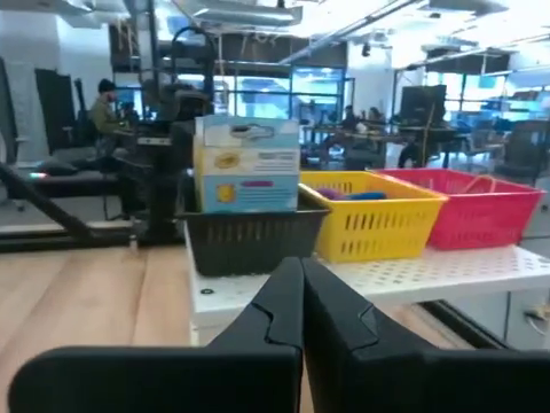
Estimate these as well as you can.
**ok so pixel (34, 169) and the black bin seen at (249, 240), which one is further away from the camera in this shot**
pixel (34, 169)

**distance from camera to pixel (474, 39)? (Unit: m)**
5.163 meters

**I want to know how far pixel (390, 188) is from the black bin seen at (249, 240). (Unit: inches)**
7.6 inches

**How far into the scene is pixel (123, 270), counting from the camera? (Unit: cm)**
62.1 centimeters

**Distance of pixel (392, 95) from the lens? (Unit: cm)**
536.7 centimeters

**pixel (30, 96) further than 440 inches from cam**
nope

